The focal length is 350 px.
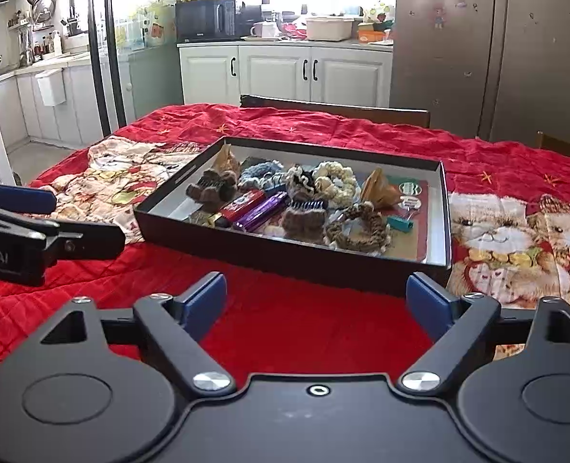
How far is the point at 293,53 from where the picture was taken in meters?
1.760

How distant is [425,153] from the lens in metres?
0.547

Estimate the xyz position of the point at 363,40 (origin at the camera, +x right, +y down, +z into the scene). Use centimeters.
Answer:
(41.5, -102.6, 170.1)

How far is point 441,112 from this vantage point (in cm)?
130.2

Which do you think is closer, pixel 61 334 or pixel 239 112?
pixel 61 334

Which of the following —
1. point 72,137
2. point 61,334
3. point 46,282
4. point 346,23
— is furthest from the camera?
point 72,137

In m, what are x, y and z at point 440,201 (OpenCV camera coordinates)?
(0.183, -0.033, 0.395)

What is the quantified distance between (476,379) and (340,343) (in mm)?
225

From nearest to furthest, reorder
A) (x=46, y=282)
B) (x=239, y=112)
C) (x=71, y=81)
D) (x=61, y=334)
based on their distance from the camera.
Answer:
(x=61, y=334), (x=46, y=282), (x=239, y=112), (x=71, y=81)

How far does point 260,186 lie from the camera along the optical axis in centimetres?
43.7

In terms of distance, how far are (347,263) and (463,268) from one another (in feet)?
0.414

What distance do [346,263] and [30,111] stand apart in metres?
3.770

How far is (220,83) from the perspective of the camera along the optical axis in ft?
6.651

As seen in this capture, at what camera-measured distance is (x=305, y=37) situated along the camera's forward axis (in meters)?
1.793

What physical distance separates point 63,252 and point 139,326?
0.090 metres

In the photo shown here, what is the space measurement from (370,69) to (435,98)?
0.500 m

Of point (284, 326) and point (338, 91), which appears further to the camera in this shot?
point (338, 91)

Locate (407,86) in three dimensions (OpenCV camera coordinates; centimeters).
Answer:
(49.6, -58.8, 131.0)

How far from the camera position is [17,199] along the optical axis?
20.5cm

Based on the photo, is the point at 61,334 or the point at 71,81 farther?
the point at 71,81

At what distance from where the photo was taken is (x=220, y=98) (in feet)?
6.842

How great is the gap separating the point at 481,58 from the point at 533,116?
323mm

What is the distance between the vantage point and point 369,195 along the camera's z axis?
388 millimetres
